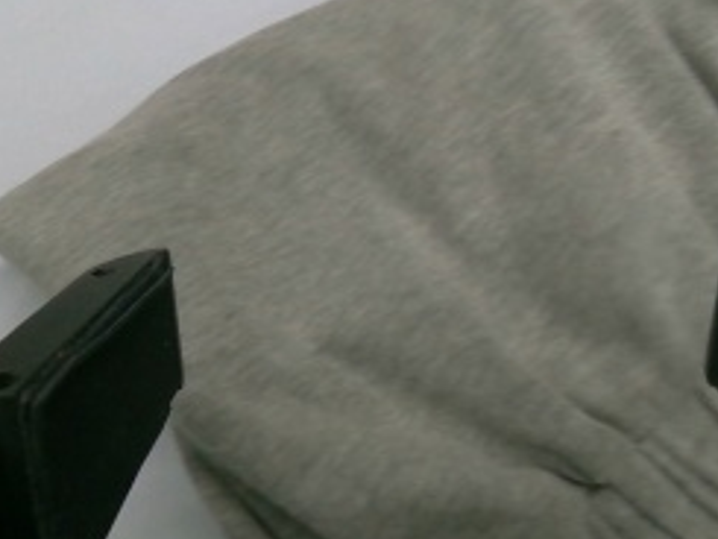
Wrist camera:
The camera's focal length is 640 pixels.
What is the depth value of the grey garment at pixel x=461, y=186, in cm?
15.4 centimetres
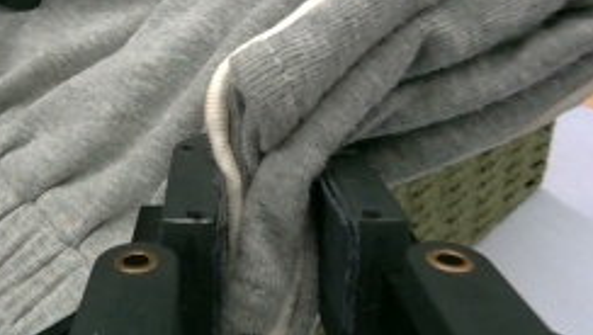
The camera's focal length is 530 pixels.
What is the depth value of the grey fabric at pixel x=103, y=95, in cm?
14.8 centimetres
